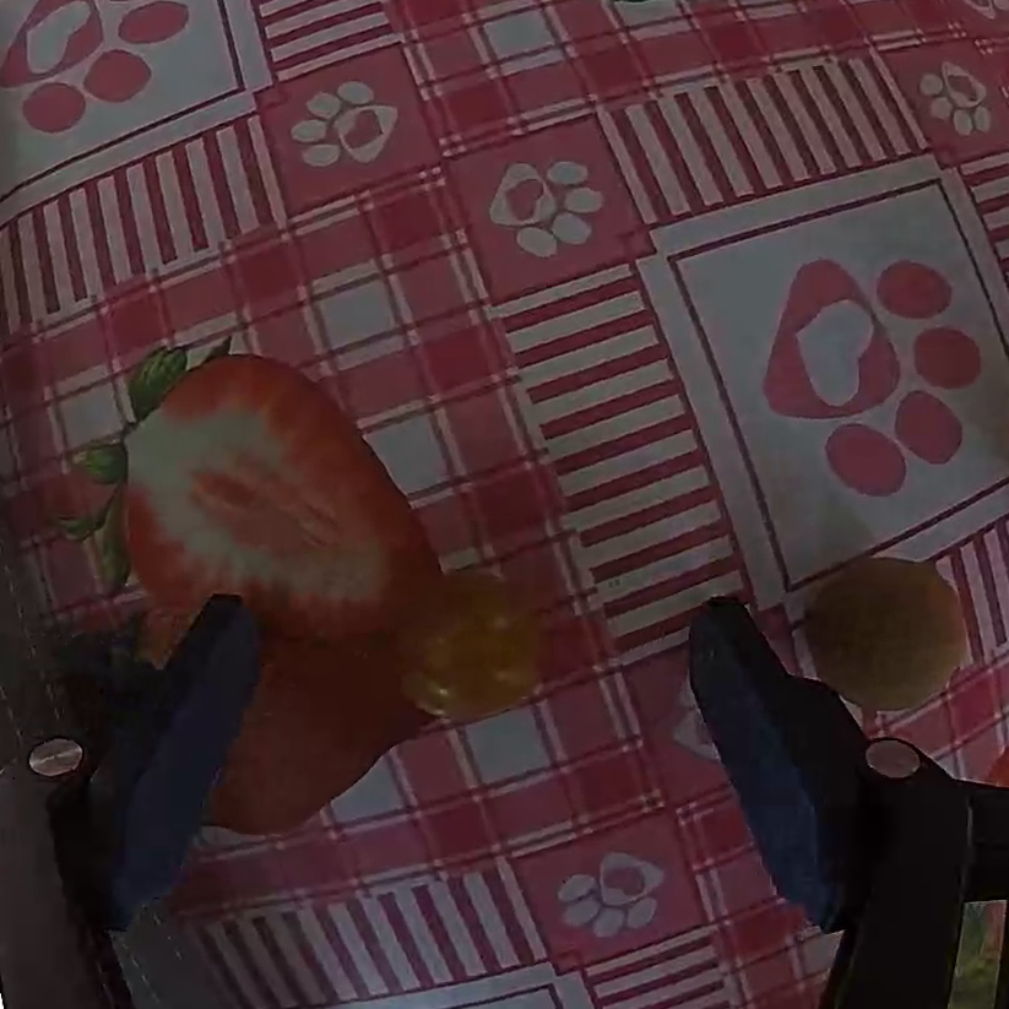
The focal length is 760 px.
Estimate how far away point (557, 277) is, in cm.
12.9
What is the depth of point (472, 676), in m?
0.107
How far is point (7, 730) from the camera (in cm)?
9.7
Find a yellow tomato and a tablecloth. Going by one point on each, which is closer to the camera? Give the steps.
Yellow tomato: pixel (472, 644), depth ≈ 10.8 cm
Tablecloth: pixel (589, 159), depth ≈ 13.2 cm
Compare the depths: 10.8 < 13.2
Closer: yellow tomato
